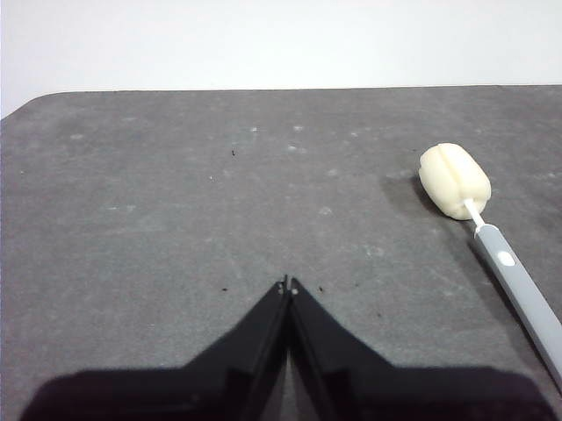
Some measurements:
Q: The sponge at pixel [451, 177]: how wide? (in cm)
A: 5.0 cm
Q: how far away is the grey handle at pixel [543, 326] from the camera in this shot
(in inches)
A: 10.0 in
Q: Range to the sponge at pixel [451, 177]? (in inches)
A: 14.3 in
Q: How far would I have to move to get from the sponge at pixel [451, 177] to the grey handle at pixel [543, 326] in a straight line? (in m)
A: 0.152 m
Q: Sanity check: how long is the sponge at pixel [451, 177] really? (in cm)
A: 8.1 cm
